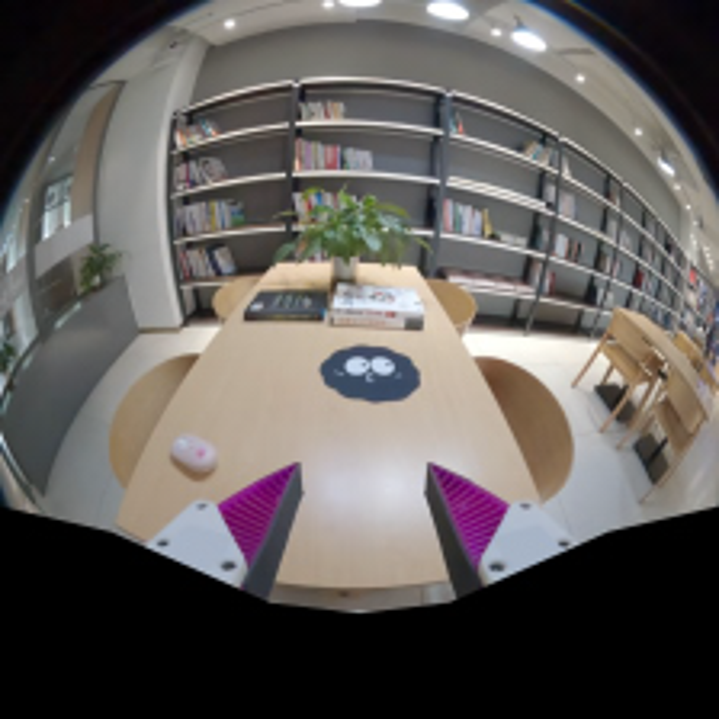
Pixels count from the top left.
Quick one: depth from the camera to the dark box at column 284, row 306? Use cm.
81.8 centimetres

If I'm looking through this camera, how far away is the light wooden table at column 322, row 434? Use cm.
46.9 centimetres

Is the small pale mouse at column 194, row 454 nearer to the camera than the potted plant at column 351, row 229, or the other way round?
the small pale mouse

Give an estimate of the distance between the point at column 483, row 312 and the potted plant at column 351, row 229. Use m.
2.252 metres

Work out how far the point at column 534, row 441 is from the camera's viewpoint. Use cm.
59.4 centimetres

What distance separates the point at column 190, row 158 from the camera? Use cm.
164.9 centimetres

